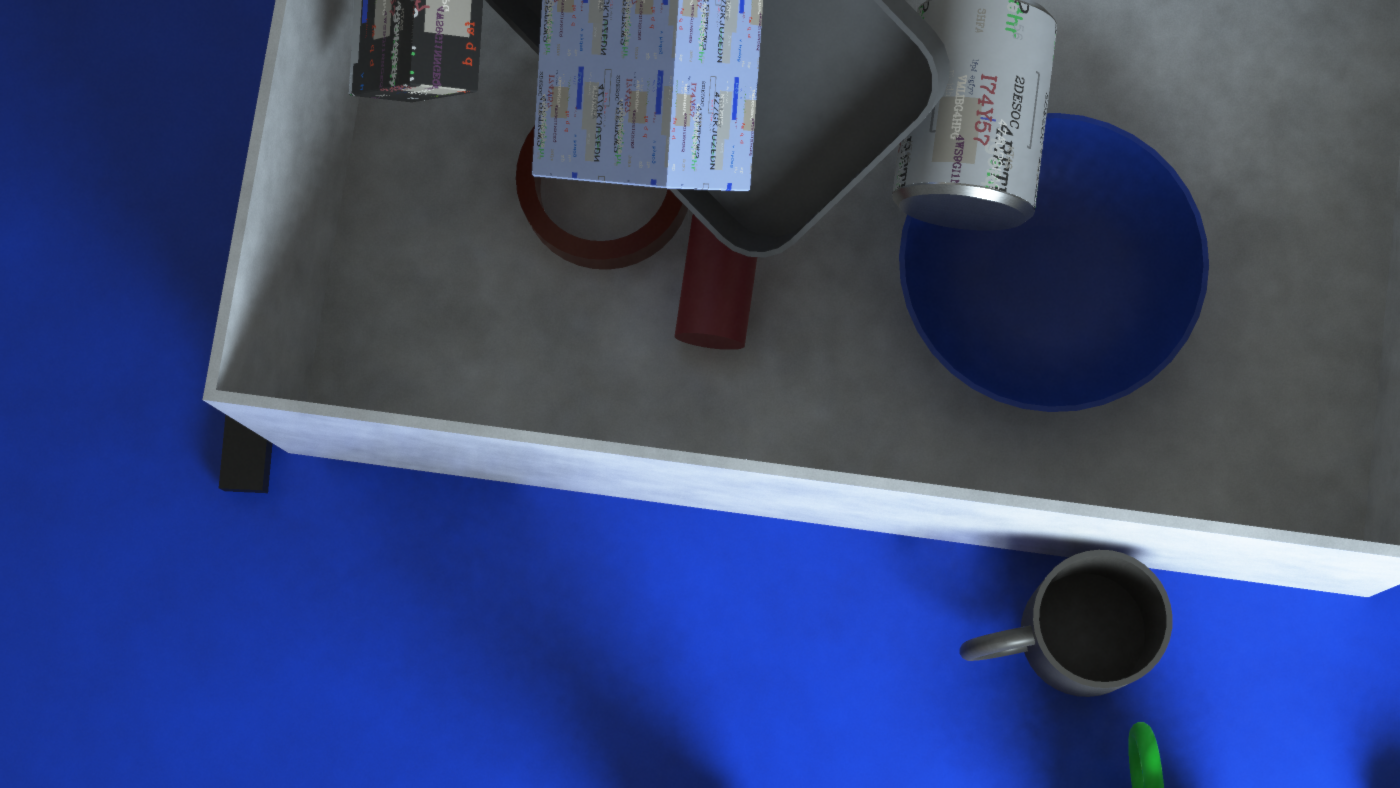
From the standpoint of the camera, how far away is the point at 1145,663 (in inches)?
45.55

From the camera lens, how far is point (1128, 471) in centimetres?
123.9

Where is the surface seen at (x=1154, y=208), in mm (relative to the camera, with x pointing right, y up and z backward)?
(248, 101, -1236)

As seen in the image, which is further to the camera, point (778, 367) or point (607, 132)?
point (778, 367)

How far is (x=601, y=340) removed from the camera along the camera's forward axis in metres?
1.273

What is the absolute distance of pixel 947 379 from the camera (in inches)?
49.42

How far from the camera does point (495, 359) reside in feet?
4.184

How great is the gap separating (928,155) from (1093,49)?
0.607 ft

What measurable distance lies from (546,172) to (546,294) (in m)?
0.171

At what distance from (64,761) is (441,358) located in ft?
1.001

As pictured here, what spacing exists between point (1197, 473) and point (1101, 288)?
0.115 metres

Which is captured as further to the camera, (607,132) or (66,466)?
(66,466)

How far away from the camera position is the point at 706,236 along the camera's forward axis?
1.241 metres

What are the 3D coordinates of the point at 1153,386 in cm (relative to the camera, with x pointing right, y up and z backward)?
(25.0, 0.4, -124.7)

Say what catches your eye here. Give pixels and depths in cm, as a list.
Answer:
- can (981,117): 114.7 cm
- cylinder (714,292): 123.3 cm

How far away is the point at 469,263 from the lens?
1286mm

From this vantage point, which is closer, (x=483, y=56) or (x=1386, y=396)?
(x=1386, y=396)

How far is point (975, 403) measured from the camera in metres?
1.252
